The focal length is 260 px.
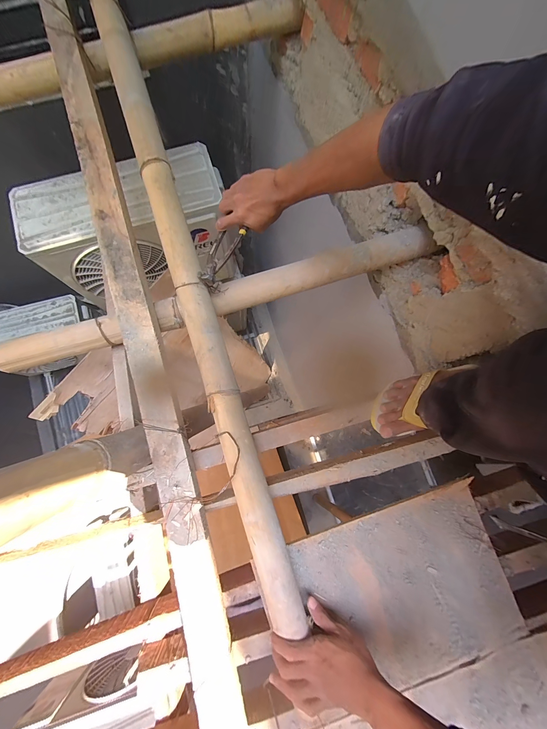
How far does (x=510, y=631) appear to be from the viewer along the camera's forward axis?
0.405 m

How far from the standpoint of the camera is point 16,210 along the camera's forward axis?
797mm

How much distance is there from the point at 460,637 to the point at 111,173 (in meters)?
1.001

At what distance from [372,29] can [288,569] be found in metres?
0.878

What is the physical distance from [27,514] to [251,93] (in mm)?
1302

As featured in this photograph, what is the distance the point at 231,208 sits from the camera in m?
0.444

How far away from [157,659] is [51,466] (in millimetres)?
386

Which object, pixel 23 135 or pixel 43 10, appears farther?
pixel 23 135

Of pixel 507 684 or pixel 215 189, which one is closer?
pixel 507 684

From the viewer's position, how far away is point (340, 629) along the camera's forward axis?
1.130 feet

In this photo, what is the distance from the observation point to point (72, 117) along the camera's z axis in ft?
1.699

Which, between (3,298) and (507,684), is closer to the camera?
(507,684)

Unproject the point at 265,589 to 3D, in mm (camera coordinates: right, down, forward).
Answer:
(-13, 333, 362)

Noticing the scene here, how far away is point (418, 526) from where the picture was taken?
0.432 metres

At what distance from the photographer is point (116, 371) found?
537mm

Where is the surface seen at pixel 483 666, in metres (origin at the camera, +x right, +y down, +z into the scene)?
(0.326, 0.474, 0.391)

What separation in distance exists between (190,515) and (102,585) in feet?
6.717

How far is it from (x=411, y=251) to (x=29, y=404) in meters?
2.274

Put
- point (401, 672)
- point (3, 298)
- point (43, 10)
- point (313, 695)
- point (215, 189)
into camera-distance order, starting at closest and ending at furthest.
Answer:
point (313, 695), point (401, 672), point (43, 10), point (215, 189), point (3, 298)

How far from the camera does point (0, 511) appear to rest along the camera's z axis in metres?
0.212

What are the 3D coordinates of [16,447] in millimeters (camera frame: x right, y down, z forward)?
(-1629, 534, 1542)

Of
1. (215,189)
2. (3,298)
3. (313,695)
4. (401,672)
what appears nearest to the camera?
(313,695)

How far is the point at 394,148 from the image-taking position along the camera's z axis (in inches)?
10.46
